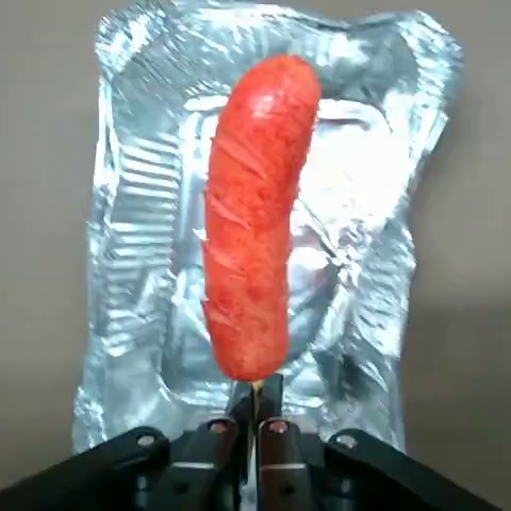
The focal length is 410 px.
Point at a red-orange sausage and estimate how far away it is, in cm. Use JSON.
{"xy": [254, 214], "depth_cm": 10.2}
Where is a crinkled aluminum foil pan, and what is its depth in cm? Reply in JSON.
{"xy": [373, 229], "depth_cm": 18.6}
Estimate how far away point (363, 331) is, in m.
0.184
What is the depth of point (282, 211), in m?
0.105
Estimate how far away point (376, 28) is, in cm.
18.6
